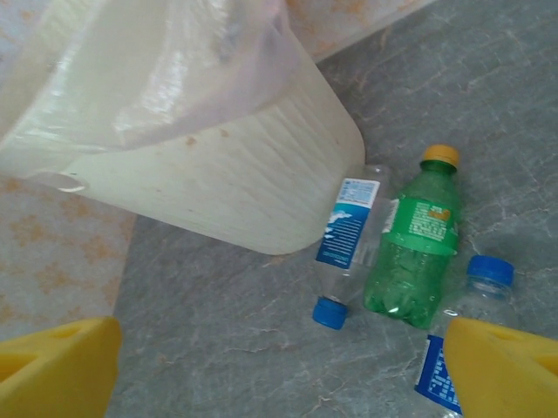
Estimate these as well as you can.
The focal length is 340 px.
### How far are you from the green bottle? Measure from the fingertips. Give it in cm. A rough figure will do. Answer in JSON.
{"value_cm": 21}

